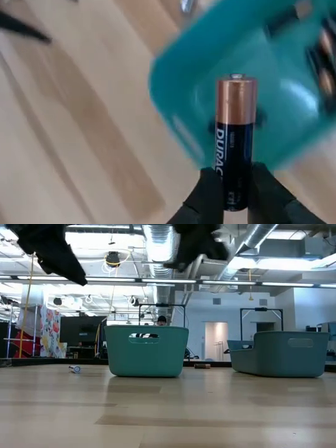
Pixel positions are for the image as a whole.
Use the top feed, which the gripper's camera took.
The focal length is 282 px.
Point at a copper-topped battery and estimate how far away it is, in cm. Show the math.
Position in the image: (233, 141)
Endpoints: (215, 142), (253, 142)
Size in pixels = 253 - 215 = 38 px
True size: about 1.3 cm
Distance = focal length * true size / size in pixels = 282 * 1.3 / 38 = 9.6 cm
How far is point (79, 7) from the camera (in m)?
0.368
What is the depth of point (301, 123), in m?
0.281
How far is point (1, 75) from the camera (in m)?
0.398
